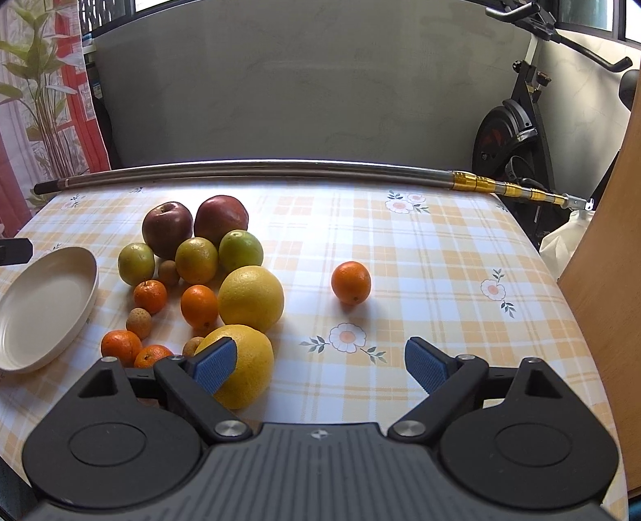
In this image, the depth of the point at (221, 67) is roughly 118 centimeters.
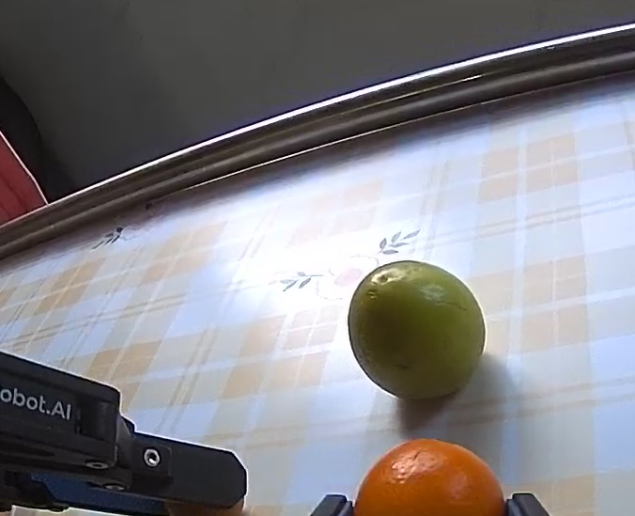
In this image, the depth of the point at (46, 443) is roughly 14 centimeters.
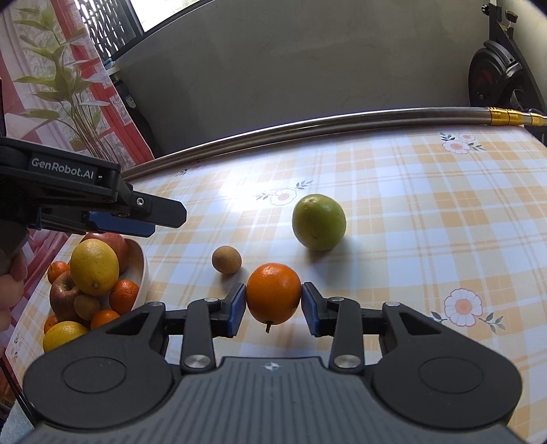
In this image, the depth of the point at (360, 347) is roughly 6 centimeters.
